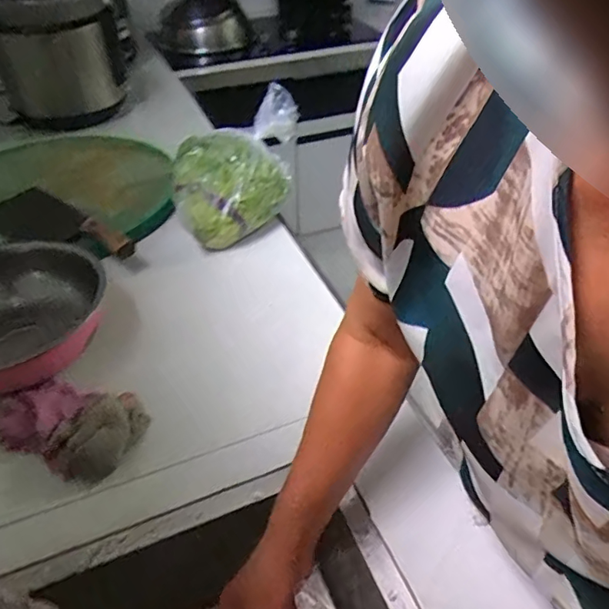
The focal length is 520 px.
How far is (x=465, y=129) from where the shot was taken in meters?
0.241

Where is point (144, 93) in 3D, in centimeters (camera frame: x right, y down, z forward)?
(-45.1, -59.3, 145.2)

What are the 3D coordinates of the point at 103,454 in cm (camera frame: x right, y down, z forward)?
(-21.5, 16.0, 55.1)

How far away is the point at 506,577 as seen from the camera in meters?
0.472

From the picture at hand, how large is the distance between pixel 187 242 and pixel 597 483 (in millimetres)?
791

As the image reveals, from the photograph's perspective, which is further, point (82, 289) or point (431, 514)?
point (82, 289)

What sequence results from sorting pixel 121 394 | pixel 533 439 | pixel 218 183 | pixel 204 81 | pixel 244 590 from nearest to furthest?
pixel 533 439, pixel 244 590, pixel 121 394, pixel 218 183, pixel 204 81

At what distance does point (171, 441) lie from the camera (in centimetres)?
58.2

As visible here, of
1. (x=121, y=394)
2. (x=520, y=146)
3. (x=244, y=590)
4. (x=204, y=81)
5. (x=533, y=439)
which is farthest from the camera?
(x=204, y=81)

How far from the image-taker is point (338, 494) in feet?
1.526

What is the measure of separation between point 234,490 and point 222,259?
408mm

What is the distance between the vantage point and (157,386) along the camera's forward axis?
623 millimetres

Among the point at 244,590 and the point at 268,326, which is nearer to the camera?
the point at 244,590

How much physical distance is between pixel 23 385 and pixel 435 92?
0.586 m

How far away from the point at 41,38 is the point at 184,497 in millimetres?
882

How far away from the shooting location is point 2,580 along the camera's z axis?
0.477 metres

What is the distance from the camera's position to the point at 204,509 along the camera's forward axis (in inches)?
20.78

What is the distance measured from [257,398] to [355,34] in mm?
1638

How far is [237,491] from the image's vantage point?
1.778 ft

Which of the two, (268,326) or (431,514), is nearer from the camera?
(431,514)

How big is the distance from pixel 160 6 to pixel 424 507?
5.348ft

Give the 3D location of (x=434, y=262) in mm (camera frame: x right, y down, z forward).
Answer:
(70, -23, 280)

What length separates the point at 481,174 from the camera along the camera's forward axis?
239 millimetres
